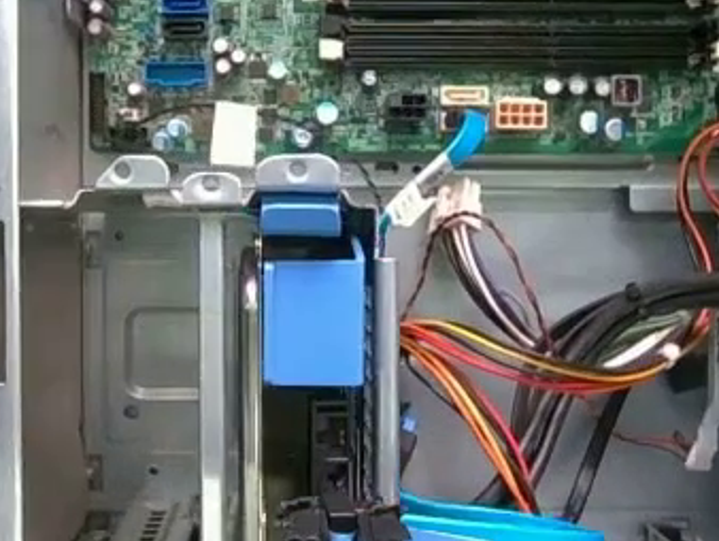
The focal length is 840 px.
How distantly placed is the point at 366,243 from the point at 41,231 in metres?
0.13

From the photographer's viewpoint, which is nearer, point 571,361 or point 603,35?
point 571,361

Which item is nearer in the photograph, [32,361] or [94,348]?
[32,361]

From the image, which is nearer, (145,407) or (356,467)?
(356,467)

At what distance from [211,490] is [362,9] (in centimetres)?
19.5

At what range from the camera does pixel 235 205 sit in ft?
0.58

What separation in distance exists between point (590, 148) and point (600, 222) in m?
0.03

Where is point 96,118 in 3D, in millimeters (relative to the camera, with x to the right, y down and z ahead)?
(-98, -57, 306)

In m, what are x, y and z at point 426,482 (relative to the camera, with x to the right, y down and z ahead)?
(0.026, 0.084, 0.342)

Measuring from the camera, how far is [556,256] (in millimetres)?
339

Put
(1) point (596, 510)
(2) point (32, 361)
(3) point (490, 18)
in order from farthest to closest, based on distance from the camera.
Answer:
(1) point (596, 510), (3) point (490, 18), (2) point (32, 361)

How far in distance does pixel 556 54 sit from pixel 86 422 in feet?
0.76

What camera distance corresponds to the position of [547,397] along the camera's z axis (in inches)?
11.29

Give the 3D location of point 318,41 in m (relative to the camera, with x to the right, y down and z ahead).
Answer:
(-0.016, -0.086, 0.314)

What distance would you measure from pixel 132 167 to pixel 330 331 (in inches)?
2.11

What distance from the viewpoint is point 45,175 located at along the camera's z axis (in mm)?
264

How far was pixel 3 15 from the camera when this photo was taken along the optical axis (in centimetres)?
15.9

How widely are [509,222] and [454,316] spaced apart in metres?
0.04

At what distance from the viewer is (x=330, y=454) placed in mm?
185

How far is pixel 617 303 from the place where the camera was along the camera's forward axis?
11.44 inches

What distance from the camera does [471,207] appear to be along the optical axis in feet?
1.05

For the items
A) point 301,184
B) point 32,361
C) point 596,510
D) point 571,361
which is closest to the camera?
point 301,184

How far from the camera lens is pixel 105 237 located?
1.071 ft
